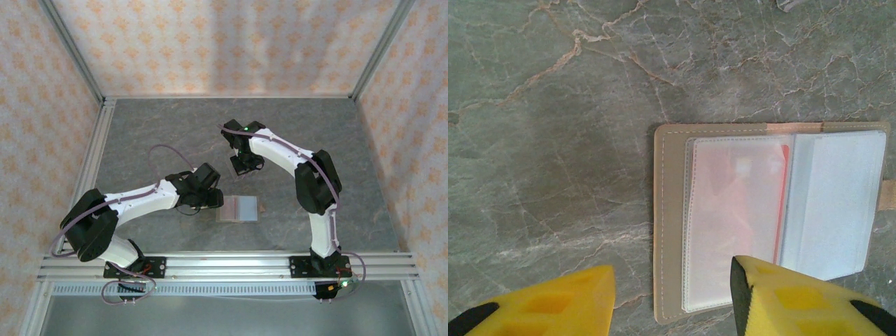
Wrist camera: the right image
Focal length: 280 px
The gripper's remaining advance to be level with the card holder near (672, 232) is 0.039 metres.
